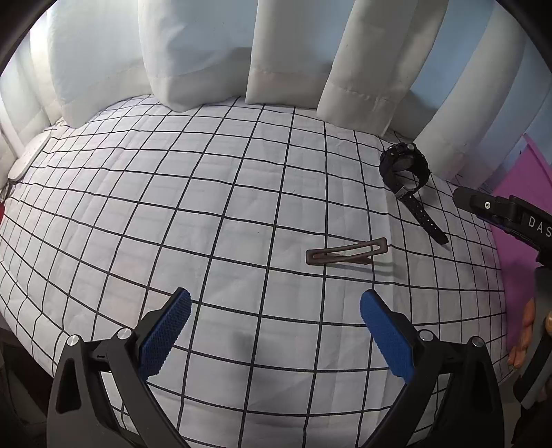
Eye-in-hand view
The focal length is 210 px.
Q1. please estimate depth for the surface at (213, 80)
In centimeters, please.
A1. roughly 24.8 cm

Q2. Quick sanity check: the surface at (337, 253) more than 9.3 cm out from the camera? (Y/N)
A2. Y

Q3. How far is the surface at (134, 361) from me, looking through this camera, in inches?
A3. roughly 2.0 in

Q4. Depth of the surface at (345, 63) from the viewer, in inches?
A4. roughly 7.4 in

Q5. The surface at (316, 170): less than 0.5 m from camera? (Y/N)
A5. Y

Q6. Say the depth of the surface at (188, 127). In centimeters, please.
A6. roughly 24.3 cm

